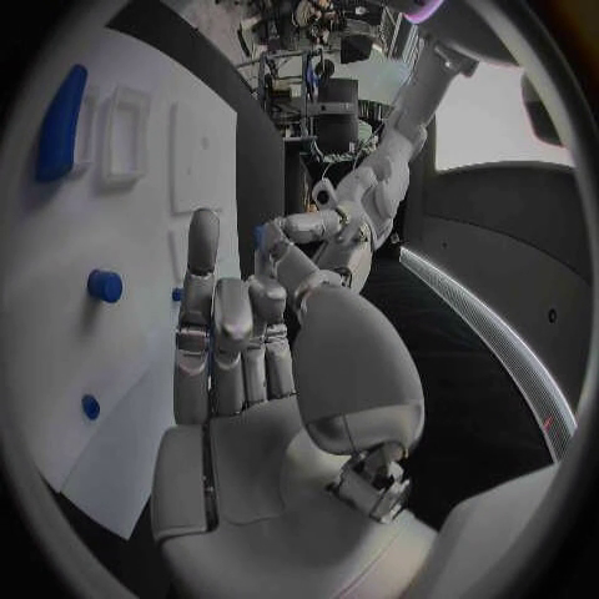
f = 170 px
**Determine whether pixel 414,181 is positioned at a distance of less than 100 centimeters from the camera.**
No

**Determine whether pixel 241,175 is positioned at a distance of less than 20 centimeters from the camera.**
No

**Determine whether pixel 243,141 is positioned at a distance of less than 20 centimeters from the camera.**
No

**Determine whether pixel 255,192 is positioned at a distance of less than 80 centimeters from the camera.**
Yes

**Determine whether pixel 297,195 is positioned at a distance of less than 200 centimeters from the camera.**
Yes

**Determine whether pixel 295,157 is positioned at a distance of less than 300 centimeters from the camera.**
Yes

